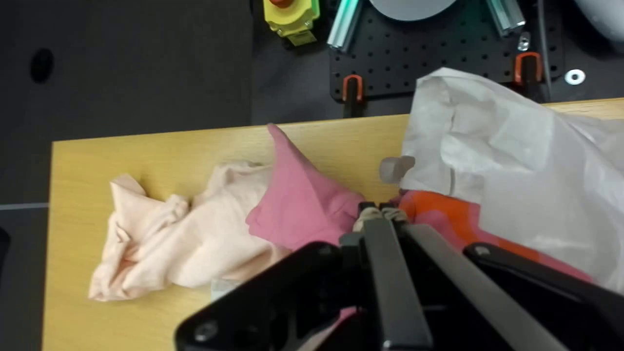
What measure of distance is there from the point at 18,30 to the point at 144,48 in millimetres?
1078

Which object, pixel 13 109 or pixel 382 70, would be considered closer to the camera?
pixel 382 70

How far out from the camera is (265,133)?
432mm

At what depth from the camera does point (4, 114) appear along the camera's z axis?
2221 mm

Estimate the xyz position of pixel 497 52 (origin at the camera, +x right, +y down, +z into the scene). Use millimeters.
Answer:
(240, -163, 467)

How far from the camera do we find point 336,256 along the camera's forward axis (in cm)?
11.7

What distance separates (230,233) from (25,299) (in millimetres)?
2006

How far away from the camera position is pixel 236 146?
446 millimetres

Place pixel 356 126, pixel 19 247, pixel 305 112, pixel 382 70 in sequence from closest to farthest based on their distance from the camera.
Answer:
1. pixel 356 126
2. pixel 382 70
3. pixel 305 112
4. pixel 19 247

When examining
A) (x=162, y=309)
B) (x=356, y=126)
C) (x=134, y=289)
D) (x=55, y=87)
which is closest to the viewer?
(x=356, y=126)

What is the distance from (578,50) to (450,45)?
0.150 m

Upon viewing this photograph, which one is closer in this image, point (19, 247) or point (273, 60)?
point (273, 60)

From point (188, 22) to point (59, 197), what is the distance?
56.03 inches

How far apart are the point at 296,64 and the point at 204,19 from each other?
1.350 meters

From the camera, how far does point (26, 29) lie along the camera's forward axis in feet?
7.205

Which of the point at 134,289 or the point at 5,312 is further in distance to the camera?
the point at 5,312

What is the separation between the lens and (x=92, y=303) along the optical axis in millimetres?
519

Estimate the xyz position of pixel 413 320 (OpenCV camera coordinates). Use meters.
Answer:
(0.022, 0.031, 0.079)

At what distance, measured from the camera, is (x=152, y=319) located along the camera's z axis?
1.564 ft

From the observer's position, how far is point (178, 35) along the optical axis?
1747 millimetres

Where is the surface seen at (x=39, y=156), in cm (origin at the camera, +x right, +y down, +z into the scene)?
(-158.2, -12.3, 206.8)

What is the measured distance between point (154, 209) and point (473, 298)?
1.482 ft

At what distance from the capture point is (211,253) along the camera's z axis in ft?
1.272
